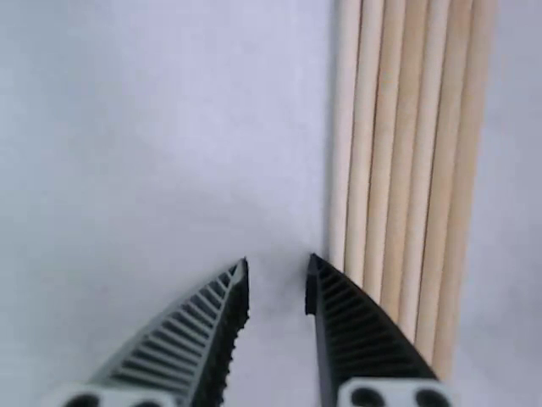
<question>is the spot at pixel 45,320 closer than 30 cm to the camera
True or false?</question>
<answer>True.</answer>
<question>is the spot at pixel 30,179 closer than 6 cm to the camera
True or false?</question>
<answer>False.</answer>
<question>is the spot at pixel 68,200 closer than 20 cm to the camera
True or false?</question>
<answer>True.</answer>
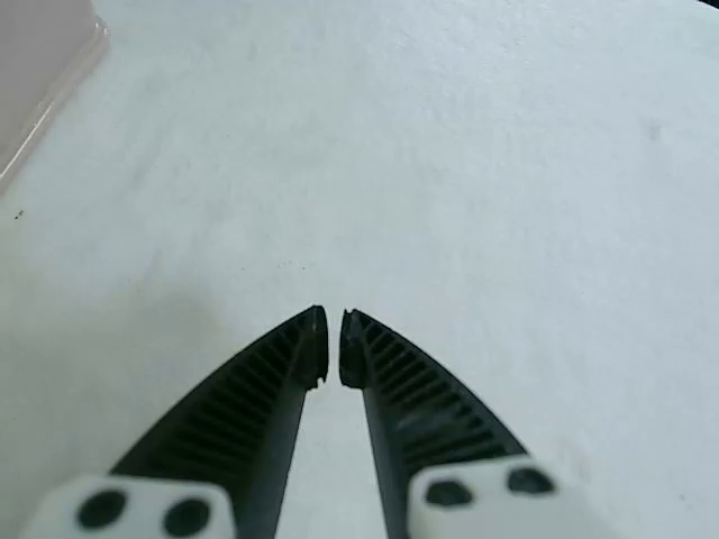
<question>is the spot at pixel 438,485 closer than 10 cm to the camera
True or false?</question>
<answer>True.</answer>
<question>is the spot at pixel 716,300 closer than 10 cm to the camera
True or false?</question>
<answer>False.</answer>
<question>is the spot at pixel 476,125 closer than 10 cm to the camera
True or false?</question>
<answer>False.</answer>
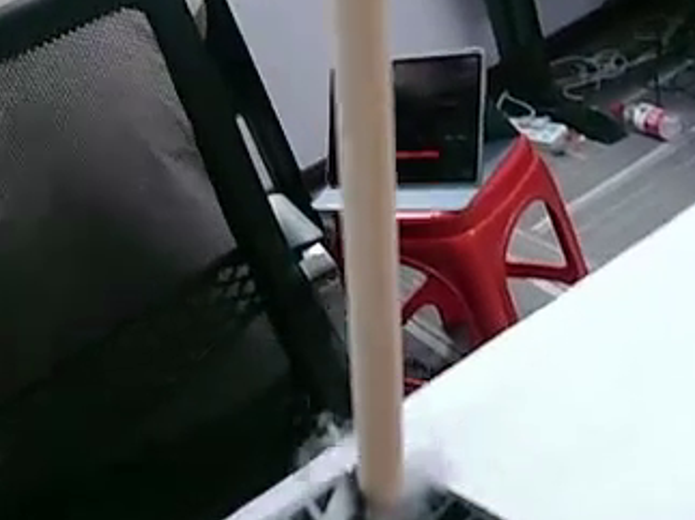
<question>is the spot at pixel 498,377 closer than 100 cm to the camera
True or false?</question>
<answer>True.</answer>
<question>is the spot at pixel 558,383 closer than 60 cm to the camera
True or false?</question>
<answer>True.</answer>
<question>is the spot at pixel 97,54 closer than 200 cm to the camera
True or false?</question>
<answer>True.</answer>
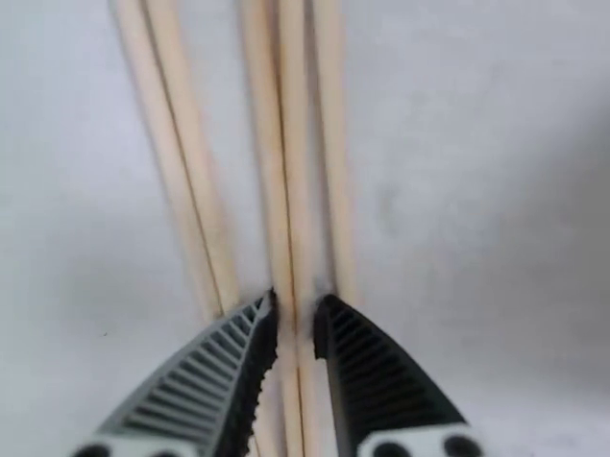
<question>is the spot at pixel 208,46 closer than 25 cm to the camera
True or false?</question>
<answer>True.</answer>
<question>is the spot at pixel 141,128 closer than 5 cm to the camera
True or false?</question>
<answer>False.</answer>
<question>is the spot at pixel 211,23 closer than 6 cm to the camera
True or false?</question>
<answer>False.</answer>
